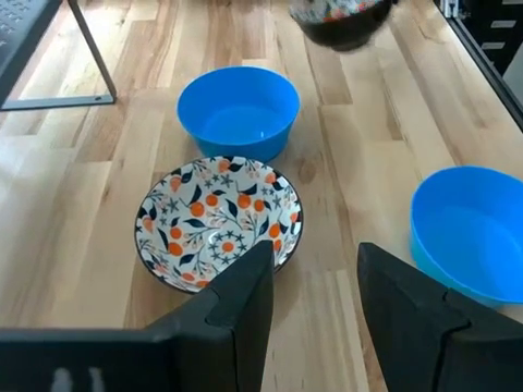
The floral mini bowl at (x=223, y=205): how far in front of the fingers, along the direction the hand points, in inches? 7.5 inches.
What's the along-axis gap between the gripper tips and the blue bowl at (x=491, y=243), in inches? 7.1 inches.
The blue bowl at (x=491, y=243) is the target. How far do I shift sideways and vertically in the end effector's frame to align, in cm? 16.6 centimetres right, 8.6 centimetres down.
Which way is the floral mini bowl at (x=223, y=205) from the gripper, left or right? Left.
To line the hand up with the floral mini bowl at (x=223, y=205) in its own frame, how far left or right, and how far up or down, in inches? 2.7 inches left, 2.1 inches down.
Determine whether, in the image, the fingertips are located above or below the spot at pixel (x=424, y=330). Above.
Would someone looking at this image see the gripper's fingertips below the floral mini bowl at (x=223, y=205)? Yes.
